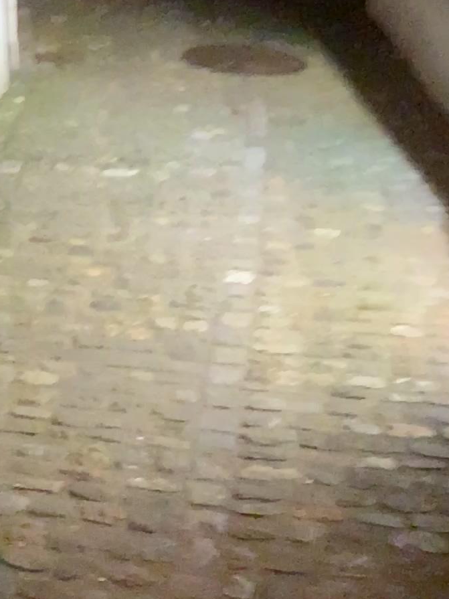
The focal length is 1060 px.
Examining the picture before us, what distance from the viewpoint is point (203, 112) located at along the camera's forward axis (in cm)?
477

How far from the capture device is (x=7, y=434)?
2282 mm

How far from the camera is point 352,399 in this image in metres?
2.52

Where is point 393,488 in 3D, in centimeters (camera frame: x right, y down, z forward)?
(35, 39, 217)

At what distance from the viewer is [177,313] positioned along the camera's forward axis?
2914 mm

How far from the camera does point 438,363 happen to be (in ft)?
8.85

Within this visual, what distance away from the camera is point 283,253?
11.0 feet

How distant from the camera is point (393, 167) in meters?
4.21

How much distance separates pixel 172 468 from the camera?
2.20 meters

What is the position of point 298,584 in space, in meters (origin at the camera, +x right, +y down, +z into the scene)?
(0.13, 0.51, 1.89)

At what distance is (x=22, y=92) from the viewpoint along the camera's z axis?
4.86 meters
